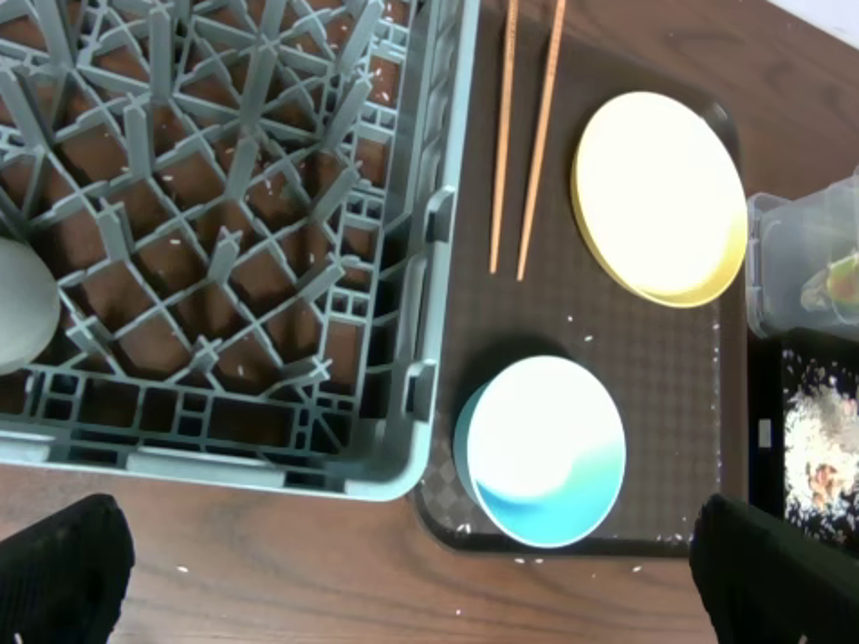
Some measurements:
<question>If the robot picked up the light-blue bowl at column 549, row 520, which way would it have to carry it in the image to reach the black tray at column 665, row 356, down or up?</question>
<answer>Up</answer>
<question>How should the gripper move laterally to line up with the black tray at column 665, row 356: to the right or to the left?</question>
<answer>Right</answer>
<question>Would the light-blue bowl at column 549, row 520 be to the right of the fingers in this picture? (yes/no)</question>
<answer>Yes</answer>
